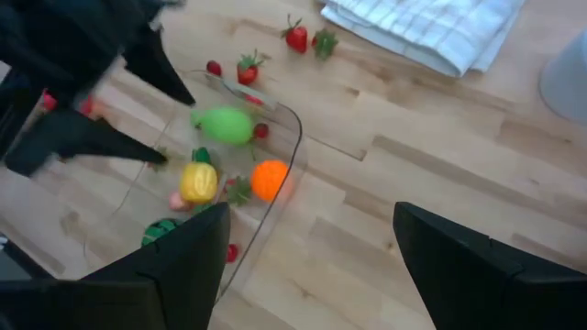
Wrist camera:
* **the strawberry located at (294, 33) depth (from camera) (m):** 0.408
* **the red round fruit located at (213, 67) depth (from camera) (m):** 0.445
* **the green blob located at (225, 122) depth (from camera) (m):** 0.361
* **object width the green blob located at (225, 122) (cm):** 4.3
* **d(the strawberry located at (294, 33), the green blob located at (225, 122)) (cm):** 16.2
